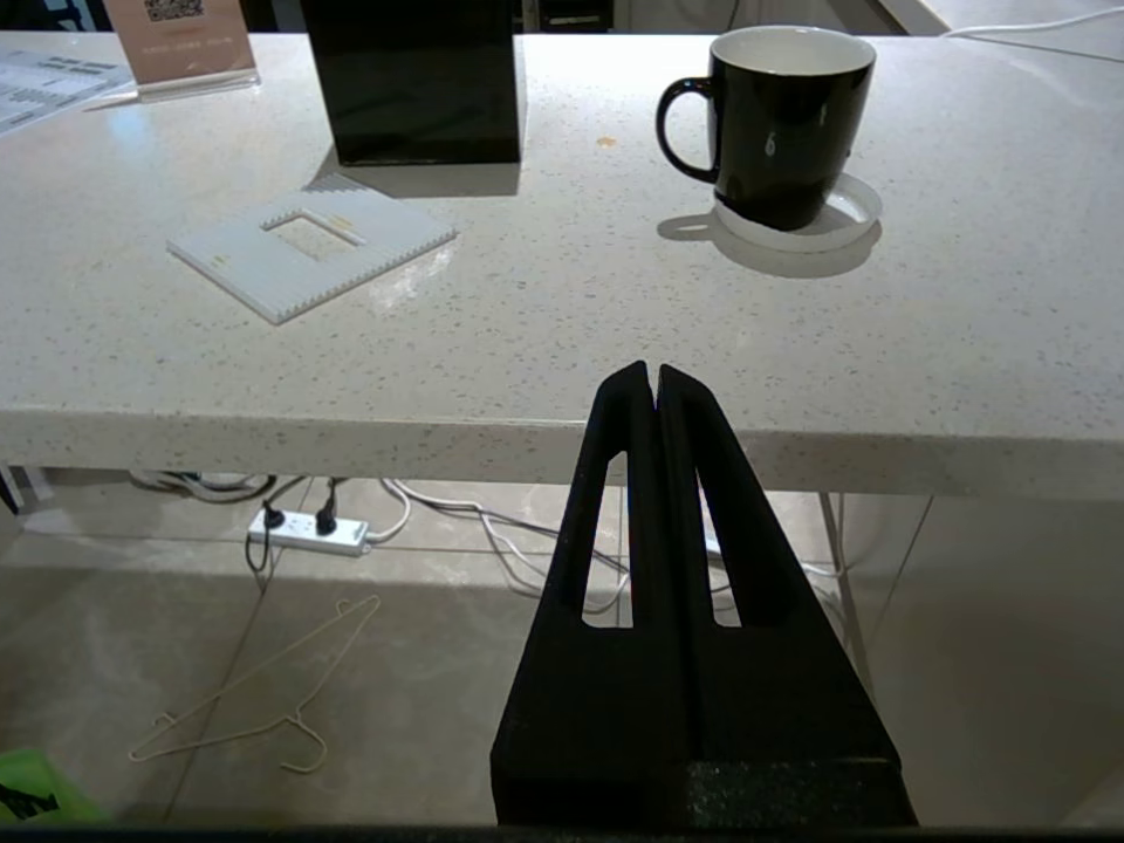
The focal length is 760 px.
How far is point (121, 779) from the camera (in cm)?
111.6
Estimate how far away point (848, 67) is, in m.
0.438
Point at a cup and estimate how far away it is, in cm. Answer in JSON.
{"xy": [781, 89], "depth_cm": 40.5}
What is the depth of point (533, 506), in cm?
144.8
